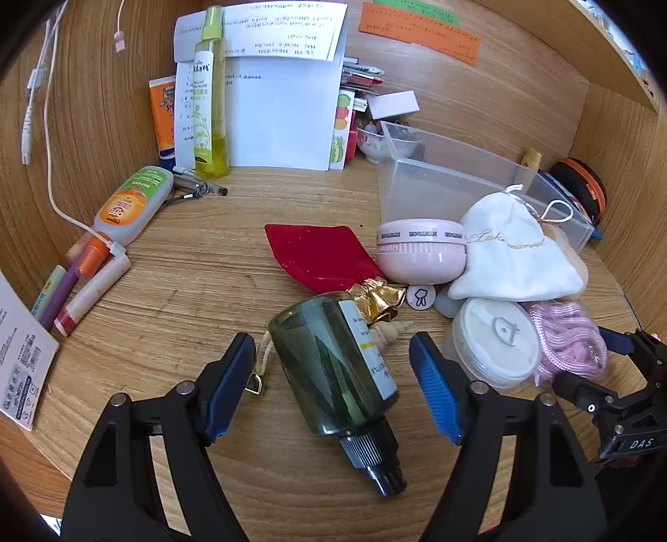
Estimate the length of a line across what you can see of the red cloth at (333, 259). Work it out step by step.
Real size ≈ 6.2 cm
Endpoints: (275, 258), (373, 260)
Size in the image = √((373 − 275)² + (260 − 258)²) = 98 px
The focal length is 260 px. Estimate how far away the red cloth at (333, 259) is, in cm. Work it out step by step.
Depth = focal length × real size / size in the image = 260 × 6.2 / 98 = 16.4 cm
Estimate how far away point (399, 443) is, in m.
0.10
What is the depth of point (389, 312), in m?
0.15
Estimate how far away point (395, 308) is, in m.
0.15
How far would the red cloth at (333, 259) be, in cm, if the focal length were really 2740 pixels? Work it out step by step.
Depth = focal length × real size / size in the image = 2740 × 6.2 / 98 = 173.3 cm
